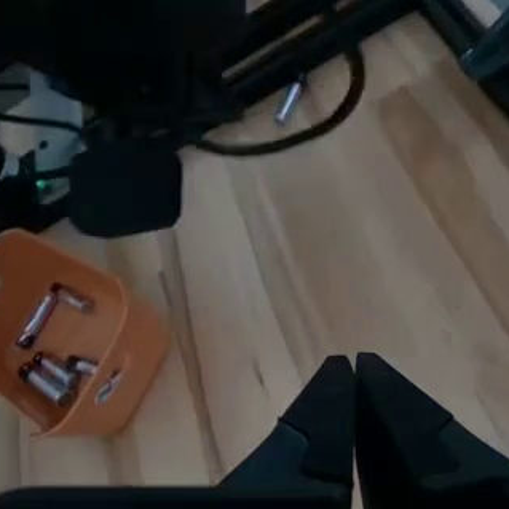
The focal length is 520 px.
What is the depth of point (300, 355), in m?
0.310
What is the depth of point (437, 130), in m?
0.336
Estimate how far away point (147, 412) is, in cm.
33.4
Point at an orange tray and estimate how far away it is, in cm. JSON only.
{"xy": [117, 335], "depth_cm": 29.0}
